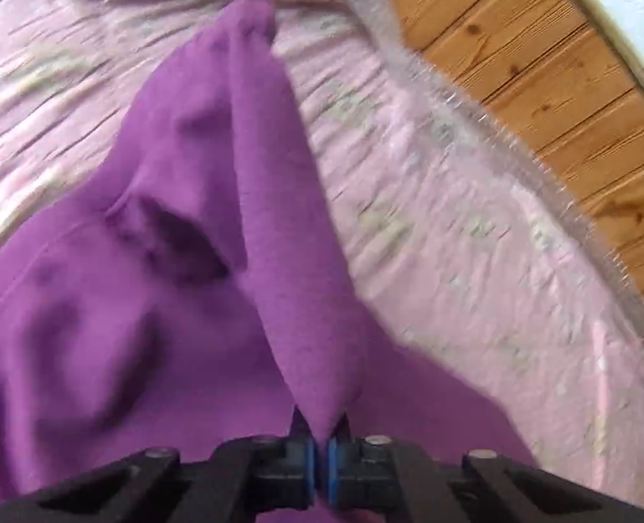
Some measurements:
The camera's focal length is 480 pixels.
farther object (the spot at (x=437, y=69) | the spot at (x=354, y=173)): the spot at (x=437, y=69)
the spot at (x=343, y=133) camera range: 37.0 centimeters
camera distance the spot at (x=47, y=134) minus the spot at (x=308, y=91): -12.5 centimeters
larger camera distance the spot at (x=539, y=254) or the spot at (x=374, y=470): the spot at (x=539, y=254)
